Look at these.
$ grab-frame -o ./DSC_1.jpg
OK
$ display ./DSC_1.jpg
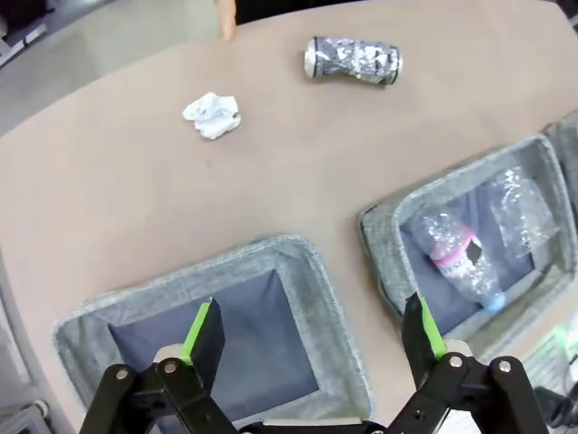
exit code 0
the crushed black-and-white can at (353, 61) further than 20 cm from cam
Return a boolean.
true

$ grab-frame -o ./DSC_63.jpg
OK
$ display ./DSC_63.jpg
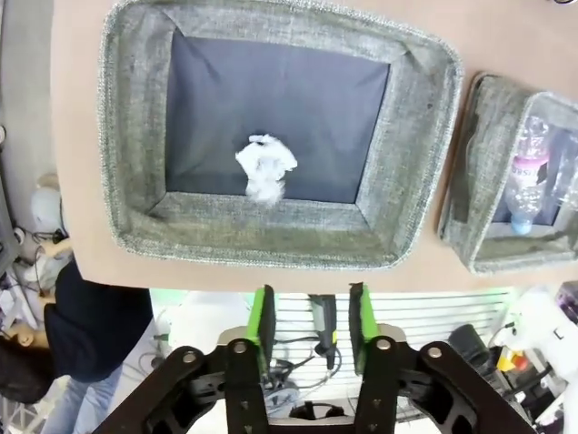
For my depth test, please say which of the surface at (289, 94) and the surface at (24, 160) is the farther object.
surface at (24, 160)

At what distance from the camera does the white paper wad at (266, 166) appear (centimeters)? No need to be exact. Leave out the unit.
30

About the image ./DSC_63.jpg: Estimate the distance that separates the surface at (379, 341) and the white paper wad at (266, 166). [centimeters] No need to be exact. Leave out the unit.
22

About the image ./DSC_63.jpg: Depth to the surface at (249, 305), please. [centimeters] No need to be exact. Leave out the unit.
59

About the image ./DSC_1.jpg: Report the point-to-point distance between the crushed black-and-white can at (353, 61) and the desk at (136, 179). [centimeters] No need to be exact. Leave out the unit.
29

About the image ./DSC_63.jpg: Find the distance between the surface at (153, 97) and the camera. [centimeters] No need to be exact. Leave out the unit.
28

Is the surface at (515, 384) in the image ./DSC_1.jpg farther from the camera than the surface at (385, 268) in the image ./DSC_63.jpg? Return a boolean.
false

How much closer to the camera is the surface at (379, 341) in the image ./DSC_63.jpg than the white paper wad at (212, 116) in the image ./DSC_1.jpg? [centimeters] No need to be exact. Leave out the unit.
25

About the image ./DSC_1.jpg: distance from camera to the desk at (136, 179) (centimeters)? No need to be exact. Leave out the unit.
35

